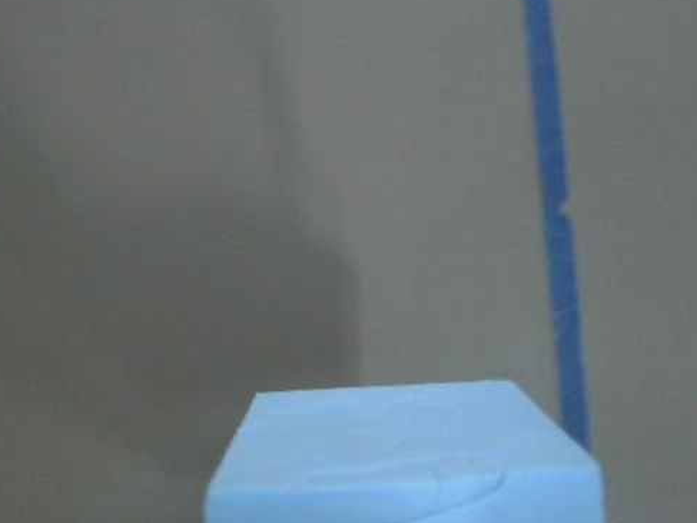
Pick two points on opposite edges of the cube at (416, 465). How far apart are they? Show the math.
True size: about 6.4 cm
Endpoints: (219, 465), (598, 465)
Apparent size = 598 - 219 = 379 px
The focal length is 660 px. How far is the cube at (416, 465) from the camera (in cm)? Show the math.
Depth = focal length * true size / apparent size = 660 * 6.4 / 379 = 11.1 cm
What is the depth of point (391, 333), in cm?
21.8
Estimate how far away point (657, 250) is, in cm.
22.8
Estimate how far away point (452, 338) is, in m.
0.221
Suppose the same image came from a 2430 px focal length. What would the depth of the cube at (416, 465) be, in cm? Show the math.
Depth = focal length * true size / apparent size = 2430 * 6.4 / 379 = 41.0 cm
